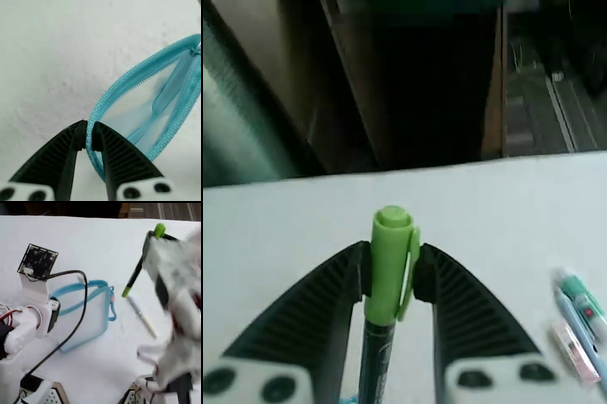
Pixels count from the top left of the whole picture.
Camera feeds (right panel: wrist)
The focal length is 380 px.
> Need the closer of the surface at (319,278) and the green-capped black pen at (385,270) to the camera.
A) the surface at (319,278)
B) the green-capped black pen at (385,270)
A)
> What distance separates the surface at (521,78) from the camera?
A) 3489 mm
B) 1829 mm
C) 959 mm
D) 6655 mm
B)
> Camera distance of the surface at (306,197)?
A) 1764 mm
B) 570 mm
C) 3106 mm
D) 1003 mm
B)
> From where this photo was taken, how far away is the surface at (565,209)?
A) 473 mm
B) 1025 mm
A)
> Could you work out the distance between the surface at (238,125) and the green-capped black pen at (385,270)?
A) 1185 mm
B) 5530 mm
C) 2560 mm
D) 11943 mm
A)
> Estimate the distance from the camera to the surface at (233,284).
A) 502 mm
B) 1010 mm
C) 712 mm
A)
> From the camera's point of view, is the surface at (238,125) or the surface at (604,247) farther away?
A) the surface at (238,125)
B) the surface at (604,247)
A)
